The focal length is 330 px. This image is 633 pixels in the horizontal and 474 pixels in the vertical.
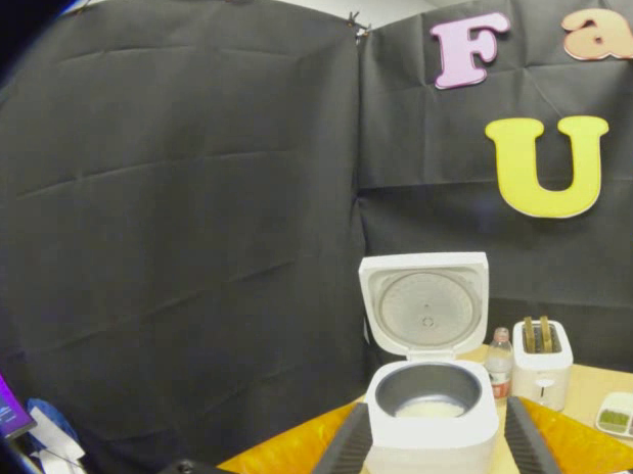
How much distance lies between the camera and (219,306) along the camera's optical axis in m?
0.963

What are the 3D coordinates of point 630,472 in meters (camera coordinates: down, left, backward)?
(0.075, -0.076, -0.033)

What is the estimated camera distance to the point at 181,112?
84.4 cm

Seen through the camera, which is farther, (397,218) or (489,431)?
(397,218)

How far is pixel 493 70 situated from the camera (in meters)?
0.801

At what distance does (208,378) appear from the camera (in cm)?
91.6

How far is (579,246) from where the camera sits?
0.676m

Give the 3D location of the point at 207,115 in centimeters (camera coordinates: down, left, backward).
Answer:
(-40.8, 36.4, -90.2)

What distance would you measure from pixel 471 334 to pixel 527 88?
32.03 inches

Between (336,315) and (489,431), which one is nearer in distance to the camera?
(489,431)

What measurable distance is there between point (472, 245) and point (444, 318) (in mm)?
427

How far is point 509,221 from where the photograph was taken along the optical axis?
32.91 inches

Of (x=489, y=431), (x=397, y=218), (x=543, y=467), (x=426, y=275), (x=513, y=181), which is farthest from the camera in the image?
(x=397, y=218)

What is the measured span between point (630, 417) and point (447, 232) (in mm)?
843

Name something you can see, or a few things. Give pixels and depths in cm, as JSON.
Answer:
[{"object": "small bottle", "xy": [499, 362], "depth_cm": 59.7}, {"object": "white rice cooker", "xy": [434, 446], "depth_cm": 38.3}, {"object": "white toaster", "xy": [542, 362], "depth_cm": 50.6}]

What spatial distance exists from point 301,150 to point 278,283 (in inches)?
20.43

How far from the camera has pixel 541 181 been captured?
74.2cm

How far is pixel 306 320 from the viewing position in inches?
45.42
